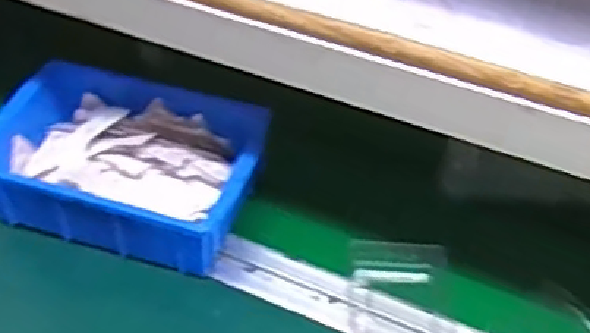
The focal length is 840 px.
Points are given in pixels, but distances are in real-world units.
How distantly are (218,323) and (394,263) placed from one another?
136mm

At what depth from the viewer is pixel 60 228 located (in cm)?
62.9

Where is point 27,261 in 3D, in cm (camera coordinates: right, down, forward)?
(-21.4, 7.6, 66.5)

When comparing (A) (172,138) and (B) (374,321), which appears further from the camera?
(A) (172,138)

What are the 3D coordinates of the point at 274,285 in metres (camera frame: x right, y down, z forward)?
(-0.015, 0.088, 0.628)

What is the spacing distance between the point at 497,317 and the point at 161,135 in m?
0.29

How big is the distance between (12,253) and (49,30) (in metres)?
0.32

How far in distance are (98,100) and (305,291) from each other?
23.6cm

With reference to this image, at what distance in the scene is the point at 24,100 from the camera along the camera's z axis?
660mm

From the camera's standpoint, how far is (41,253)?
0.67 meters

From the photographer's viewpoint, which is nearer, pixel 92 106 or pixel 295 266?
pixel 295 266

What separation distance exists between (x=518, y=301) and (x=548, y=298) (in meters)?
0.02

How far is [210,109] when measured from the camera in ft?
2.21

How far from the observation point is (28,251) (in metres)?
0.67

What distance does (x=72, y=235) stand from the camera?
2.062ft

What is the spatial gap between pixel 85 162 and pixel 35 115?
67 millimetres

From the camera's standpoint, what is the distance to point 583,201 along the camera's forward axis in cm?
64.5

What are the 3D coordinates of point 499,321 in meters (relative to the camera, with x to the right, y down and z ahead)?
(0.144, 0.109, 0.596)

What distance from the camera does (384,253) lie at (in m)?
0.63

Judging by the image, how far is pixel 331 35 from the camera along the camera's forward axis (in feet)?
1.53

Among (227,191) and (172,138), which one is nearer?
(227,191)
